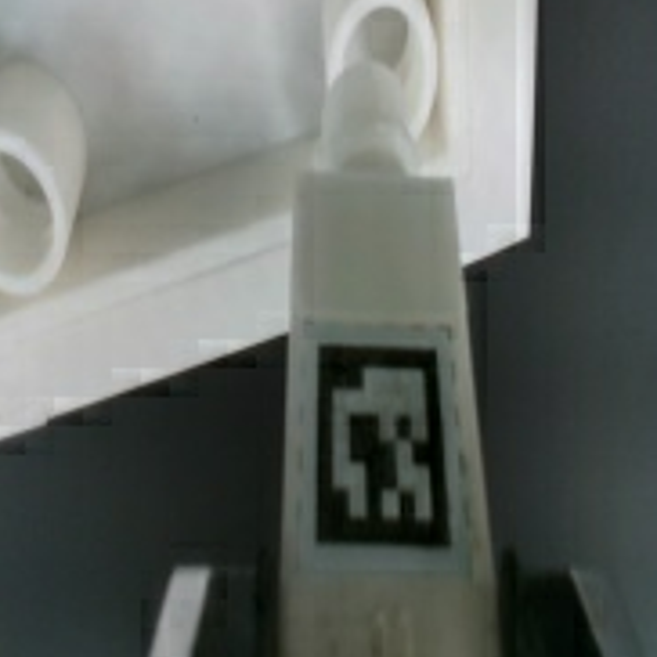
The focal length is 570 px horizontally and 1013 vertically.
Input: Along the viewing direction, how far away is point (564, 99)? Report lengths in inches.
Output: About 8.2 in from the camera.
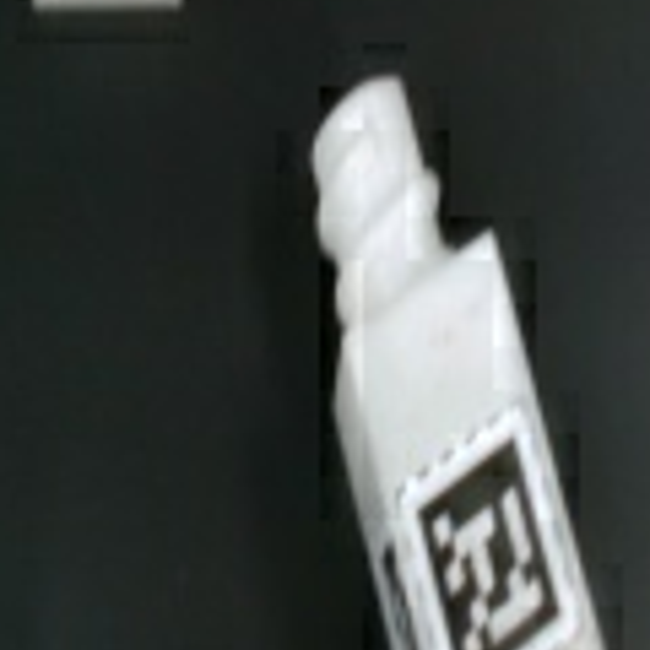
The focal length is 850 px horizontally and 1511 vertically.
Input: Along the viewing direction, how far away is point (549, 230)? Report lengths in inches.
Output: About 7.4 in from the camera.
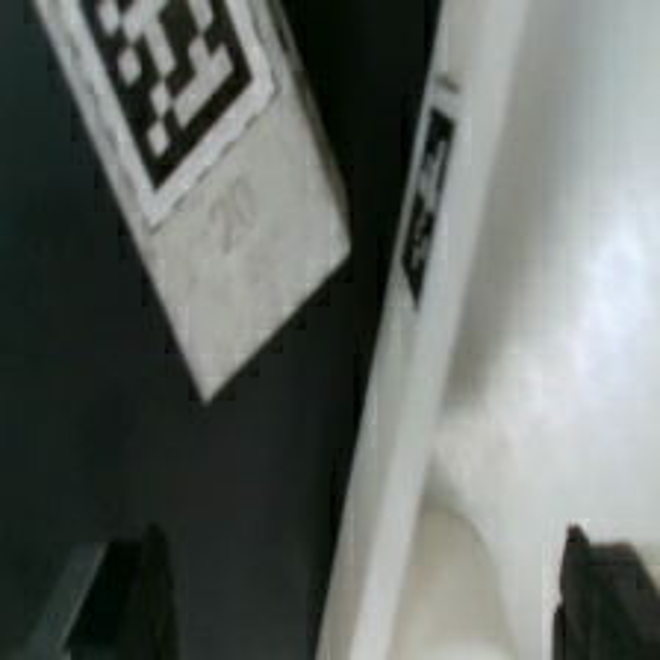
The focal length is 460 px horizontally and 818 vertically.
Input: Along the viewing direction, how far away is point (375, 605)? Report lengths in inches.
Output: About 3.4 in from the camera.
